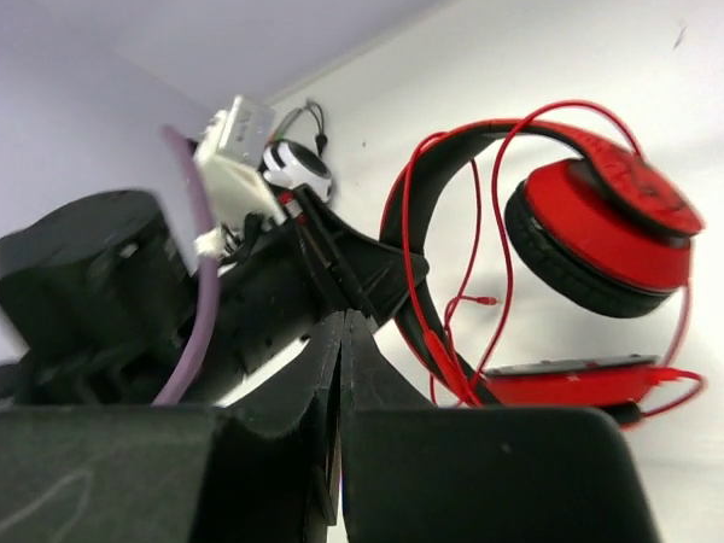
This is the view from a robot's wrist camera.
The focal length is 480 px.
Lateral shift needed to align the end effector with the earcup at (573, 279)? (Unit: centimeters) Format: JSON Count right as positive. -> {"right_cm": 9.5}
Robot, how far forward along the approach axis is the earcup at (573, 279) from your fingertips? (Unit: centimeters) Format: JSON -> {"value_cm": 4.2}
